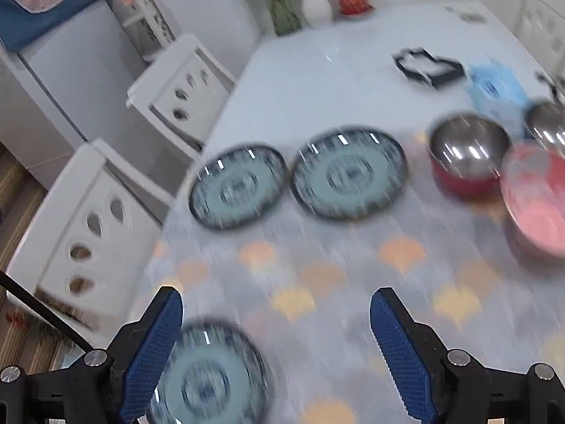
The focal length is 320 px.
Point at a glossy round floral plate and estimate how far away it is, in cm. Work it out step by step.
Location: (244, 180)
Endpoints: (193, 216), (282, 158)
Apparent size = √((282 - 193)² + (216 - 158)²) = 106 px
True size ≈ 17.6 cm
Depth = focal length · true size / apparent size = 320 · 17.6 / 106 = 53.1 cm
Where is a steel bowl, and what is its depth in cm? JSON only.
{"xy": [467, 147], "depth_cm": 38.2}
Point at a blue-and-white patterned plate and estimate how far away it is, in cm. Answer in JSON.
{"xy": [213, 394], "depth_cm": 33.1}
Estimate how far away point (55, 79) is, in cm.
83.4
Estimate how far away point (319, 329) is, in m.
0.346
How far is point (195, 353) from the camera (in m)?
0.373
